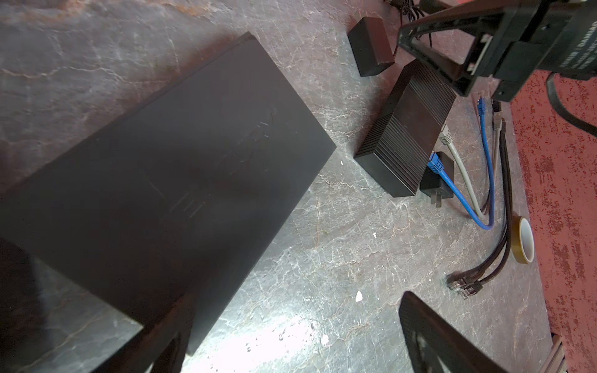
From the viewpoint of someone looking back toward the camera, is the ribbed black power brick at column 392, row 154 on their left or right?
left
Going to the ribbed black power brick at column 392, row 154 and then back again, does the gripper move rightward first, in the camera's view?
yes
